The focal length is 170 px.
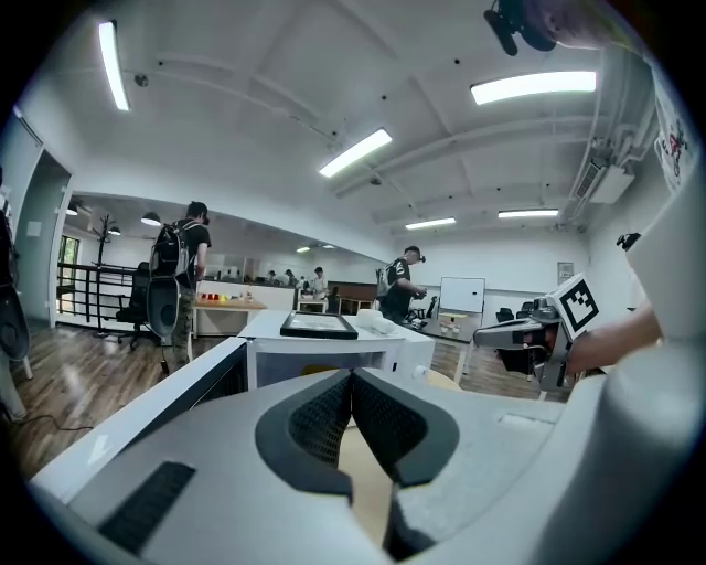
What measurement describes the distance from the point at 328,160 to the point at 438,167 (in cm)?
212.1

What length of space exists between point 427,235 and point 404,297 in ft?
12.61

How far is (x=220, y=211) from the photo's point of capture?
225.4 centimetres

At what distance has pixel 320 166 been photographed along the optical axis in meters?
2.99

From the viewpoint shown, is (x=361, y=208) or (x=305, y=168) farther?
(x=361, y=208)

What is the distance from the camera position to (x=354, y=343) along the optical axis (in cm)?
33.9

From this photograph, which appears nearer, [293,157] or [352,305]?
[293,157]

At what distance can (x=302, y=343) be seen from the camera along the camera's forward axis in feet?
0.99

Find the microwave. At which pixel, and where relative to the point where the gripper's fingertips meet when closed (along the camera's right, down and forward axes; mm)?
(330,351), offset (-52, 83, 214)

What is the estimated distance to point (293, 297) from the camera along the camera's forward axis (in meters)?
3.23

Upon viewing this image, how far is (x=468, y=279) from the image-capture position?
156.42 inches

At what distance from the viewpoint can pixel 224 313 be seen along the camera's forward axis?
2.46 m

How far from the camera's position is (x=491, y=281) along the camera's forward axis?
3608 mm

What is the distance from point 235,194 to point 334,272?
4.27 meters

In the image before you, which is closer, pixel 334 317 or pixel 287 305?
pixel 334 317

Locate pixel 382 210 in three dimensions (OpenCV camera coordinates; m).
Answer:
(0.854, -2.109, 4.430)

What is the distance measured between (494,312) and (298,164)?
5.82m

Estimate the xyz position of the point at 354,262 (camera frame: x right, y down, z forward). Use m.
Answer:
(0.098, -0.839, 6.116)
